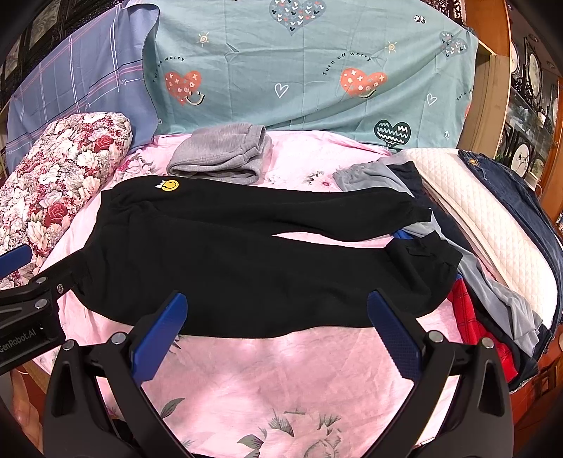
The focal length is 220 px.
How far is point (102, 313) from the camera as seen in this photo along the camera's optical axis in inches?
9.13

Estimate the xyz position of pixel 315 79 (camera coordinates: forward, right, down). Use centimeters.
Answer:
(55.2, 11.4, -46.7)

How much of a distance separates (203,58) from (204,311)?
708 mm

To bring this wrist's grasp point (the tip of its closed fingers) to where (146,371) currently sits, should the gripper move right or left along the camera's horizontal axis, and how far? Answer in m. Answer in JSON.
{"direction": "left", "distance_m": 0.053}

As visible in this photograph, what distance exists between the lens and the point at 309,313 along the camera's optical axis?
0.272 metres

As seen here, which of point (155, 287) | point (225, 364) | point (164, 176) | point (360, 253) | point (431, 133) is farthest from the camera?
point (431, 133)

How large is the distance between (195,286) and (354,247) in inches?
10.89

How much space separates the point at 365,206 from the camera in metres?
0.414

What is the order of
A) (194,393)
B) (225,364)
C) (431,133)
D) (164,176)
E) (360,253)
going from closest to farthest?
(194,393), (225,364), (360,253), (164,176), (431,133)

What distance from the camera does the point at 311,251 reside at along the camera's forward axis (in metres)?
0.365

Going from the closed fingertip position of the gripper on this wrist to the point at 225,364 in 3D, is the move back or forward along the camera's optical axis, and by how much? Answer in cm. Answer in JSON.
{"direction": "forward", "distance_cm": 8.4}

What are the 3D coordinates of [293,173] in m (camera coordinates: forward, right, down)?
(0.538, 0.038, -0.141)

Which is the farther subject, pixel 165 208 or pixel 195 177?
pixel 195 177

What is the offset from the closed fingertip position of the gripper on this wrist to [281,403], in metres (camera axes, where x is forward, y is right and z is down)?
(0.049, 0.002, 0.152)

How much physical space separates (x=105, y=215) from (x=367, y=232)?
567 mm

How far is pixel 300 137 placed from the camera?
2.076 feet

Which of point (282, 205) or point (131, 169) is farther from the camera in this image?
point (131, 169)

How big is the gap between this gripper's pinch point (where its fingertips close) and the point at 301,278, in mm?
193

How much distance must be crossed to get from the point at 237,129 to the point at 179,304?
506mm

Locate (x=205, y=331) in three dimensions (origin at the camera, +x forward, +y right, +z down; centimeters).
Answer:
(24.5, -9.4, 13.1)

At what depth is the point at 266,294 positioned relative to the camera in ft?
0.963

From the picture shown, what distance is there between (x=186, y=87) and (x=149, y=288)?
2.116 ft

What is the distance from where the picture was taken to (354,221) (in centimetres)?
39.7

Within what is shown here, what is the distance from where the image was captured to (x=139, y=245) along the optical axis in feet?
1.086

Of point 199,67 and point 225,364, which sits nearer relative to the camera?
point 225,364

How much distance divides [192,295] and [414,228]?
42.8cm

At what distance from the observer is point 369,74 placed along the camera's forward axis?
0.513m
